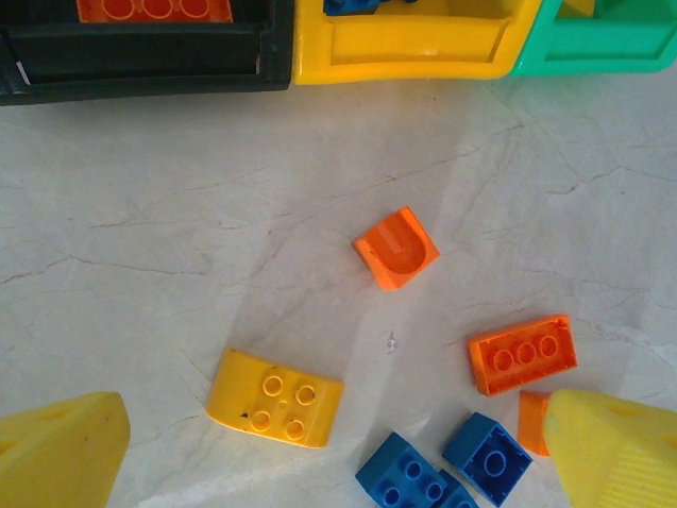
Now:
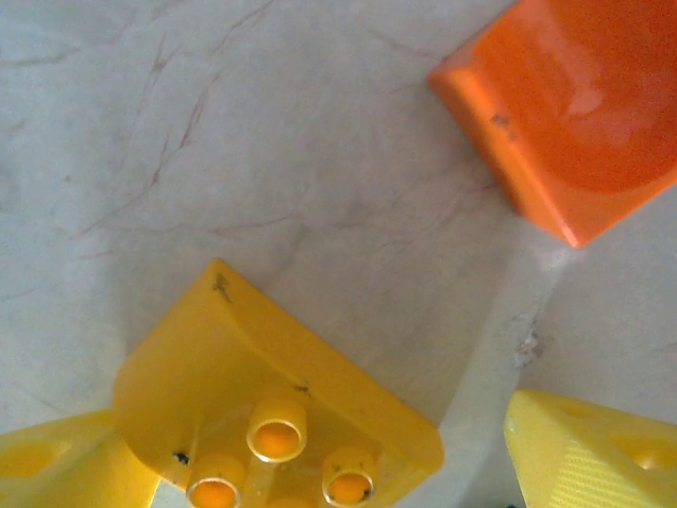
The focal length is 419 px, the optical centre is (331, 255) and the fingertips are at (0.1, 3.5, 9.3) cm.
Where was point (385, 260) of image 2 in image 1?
[337, 303]
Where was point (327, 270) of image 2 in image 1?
[317, 306]
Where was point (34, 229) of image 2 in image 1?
[213, 283]
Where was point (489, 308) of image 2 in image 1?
[375, 325]
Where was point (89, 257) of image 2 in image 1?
[230, 295]
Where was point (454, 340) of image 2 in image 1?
[363, 339]
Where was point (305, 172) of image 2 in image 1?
[312, 269]
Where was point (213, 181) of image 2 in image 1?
[280, 269]
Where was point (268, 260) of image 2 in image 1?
[296, 300]
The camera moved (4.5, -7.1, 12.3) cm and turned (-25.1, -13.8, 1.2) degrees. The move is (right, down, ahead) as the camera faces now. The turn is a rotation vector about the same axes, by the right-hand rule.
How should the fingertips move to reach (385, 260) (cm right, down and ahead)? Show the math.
Match in image 1: (337, 303)
Lens distortion: small
With the camera's turn undone = (337, 303) rotated by (25.1, 13.8, -1.2) degrees = (444, 110)
Disparity in y = 110 - 260 = -150 px
Pixels from centre = 110 - 255 = -145 px
Depth = (focal length * move down - pixels from centre * move ahead) / disparity = (419 * (-7.1) - (-145) * 12.3) / (-150) = (-2974.9 - (-1783.5)) / (-150) = -1191.4 / (-150) = 7.9 cm
Right of the camera = (x - centre x) * depth / focal length = (385 - 331) * 7.9 / 419 = 1.0 cm
Down from the camera = (y - centre y) * depth / focal length = (260 - 255) * 7.9 / 419 = 0.1 cm
From the fingertips = (right, down, depth) - fingertips = (1.0, 0.1, 7.9) - (0.1, 3.5, 9.3) = (0.9, -3.4, -1.4) cm
Between the fingers? no
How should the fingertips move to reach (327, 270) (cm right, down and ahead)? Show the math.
Match in image 1: (317, 306)
Lens distortion: small
With the camera's turn undone = (317, 306) rotated by (25.1, 13.8, -1.2) degrees = (422, 115)
Disparity in y = 115 - 270 = -155 px
Pixels from centre = 115 - 255 = -140 px
Depth = (focal length * move down - pixels from centre * move ahead) / disparity = (419 * (-7.1) - (-140) * 12.3) / (-155) = (-2974.9 - (-1722)) / (-155) = -1252.9 / (-155) = 8.1 cm
Right of the camera = (x - centre x) * depth / focal length = (327 - 331) * 8.1 / 419 = -0.1 cm
Down from the camera = (y - centre y) * depth / focal length = (270 - 255) * 8.1 / 419 = 0.3 cm
From the fingertips = (right, down, depth) - fingertips = (-0.1, 0.3, 8.1) - (0.1, 3.5, 9.3) = (-0.2, -3.2, -1.2) cm
Between the fingers? no
